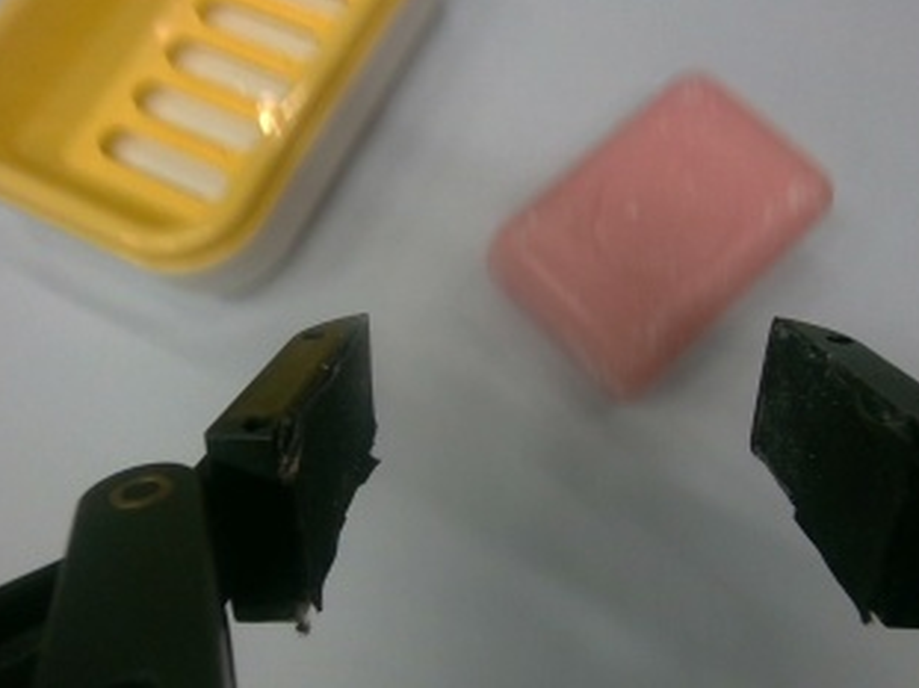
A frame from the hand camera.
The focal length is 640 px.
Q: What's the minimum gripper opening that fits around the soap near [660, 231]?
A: 5.0 cm
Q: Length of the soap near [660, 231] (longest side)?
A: 7.8 cm
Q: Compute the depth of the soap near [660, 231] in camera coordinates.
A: 15.2 cm
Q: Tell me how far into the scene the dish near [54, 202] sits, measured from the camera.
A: 15.2 cm
